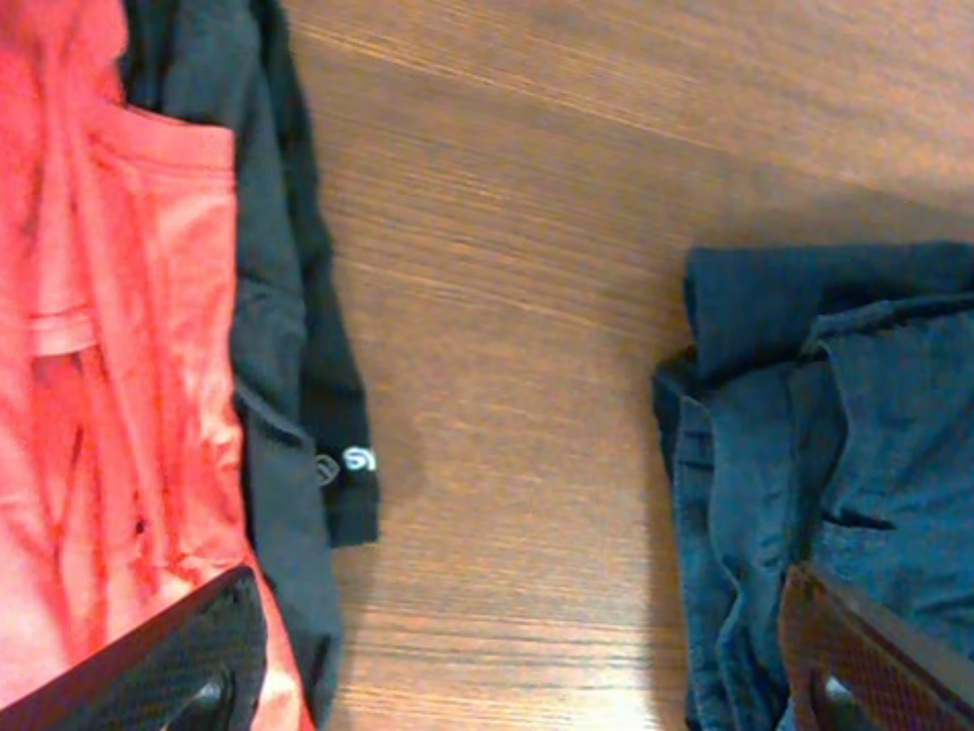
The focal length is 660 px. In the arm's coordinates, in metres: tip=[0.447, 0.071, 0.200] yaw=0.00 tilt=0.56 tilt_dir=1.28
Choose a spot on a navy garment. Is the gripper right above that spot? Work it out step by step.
Navy garment: at (916, 413)
Spot straight below the gripper: (442, 473)
Error right in the image ≈ 0.191 m
Error up in the image ≈ 0.029 m
Image right, in the arm's axes = (cos(yaw), sin(yaw)) = (cos(0.00), sin(0.00)) = (1.000, 0.000)
Image up, in the arm's axes = (-sin(yaw), cos(yaw)) = (0.000, 1.000)
Move = error right × image right + error up × image up = 0.191 × (1.000, 0.000) + 0.029 × (0.000, 1.000) = (0.191, 0.029) m
Goal = tip + move = (0.447, 0.071) + (0.191, 0.029) = (0.638, 0.100) m
Length of the move = √(0.191² + 0.029²) = 0.193 m
Lined up (within 0.02 m)? 0.193 ≥ 0.02, so no
